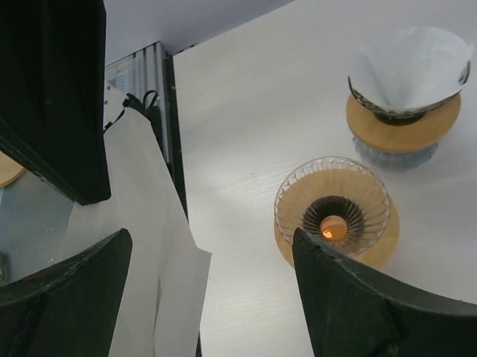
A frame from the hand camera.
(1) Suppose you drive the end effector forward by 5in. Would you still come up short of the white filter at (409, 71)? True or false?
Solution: True
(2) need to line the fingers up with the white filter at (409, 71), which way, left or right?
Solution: Right for the white filter at (409, 71).
